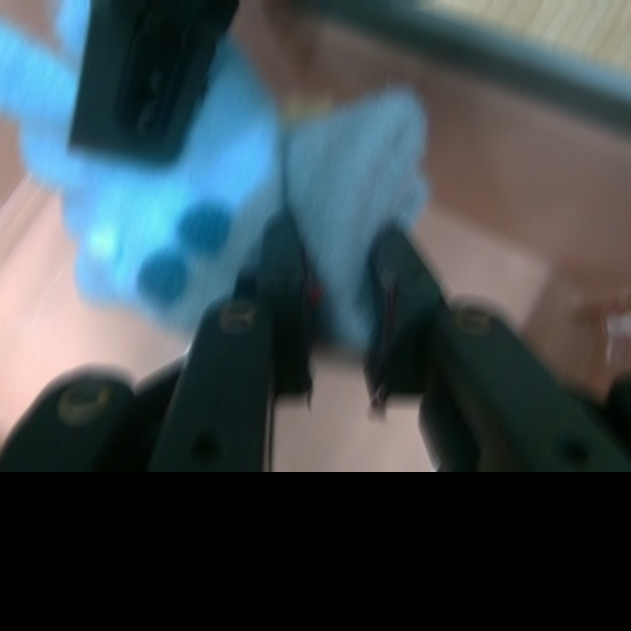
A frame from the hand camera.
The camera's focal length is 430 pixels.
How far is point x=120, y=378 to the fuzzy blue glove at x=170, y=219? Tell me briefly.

Somewhere around 3.8 centimetres.

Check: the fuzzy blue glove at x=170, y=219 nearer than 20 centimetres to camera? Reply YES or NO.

YES.

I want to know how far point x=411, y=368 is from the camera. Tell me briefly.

Looks like 7.9 centimetres.

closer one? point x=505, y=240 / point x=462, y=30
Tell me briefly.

Point x=462, y=30, I think.

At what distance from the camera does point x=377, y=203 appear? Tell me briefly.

Approximately 9.2 centimetres.

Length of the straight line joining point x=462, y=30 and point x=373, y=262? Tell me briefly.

Just about 5.4 centimetres.

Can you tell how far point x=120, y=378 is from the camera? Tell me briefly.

About 6.0 centimetres from the camera.

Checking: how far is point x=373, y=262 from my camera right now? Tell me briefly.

Around 8.7 centimetres.

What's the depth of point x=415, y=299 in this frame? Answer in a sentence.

Its depth is about 7.6 centimetres.

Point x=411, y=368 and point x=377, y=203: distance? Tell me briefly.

Around 3.4 centimetres, point to point.

